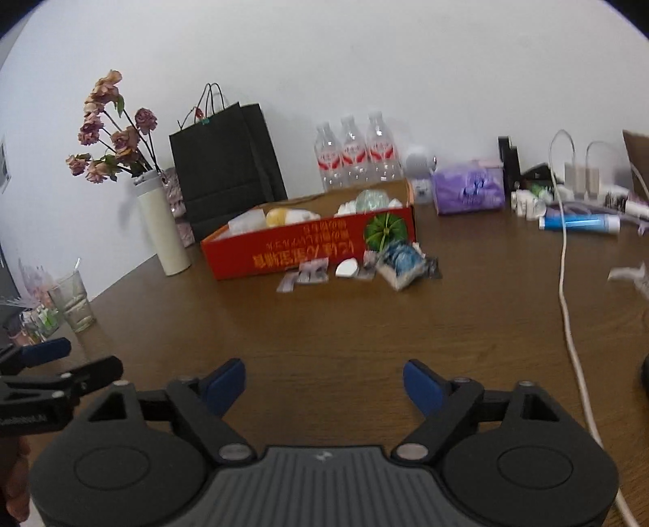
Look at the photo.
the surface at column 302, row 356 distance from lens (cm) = 26.3
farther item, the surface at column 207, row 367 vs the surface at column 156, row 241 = surface at column 156, row 241
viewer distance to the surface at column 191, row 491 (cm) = 4.1
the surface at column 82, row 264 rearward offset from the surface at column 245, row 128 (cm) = 55.2
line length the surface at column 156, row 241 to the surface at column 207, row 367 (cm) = 41.0
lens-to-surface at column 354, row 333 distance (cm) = 27.5
